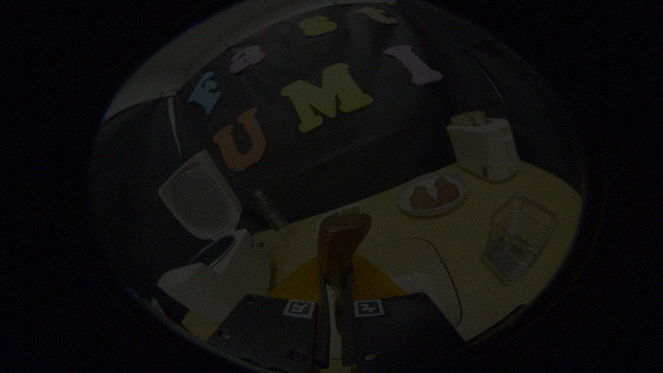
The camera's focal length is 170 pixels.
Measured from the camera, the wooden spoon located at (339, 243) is 90 mm away.
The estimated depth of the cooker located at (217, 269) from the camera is 213 mm.
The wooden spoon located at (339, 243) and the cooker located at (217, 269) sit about 278 mm from each other.
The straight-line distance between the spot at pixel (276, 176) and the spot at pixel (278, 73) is 621 mm.
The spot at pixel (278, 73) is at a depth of 613 mm.
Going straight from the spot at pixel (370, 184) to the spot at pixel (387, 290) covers 658 mm.
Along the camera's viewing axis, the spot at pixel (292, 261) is 421 mm out.
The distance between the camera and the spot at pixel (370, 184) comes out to 716 mm.
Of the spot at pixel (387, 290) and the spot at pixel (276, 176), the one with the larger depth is the spot at pixel (276, 176).
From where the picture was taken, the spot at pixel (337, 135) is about 679 mm away.
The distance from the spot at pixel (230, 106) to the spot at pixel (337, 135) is 630 mm.
